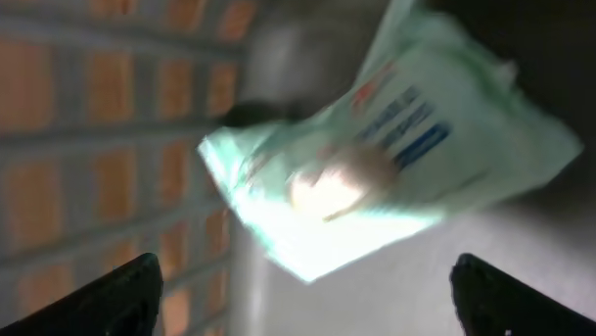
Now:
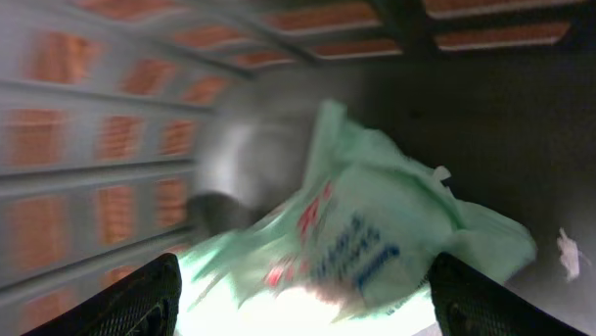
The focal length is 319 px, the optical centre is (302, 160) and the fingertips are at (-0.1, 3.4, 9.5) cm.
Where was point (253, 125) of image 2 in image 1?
[304, 26]
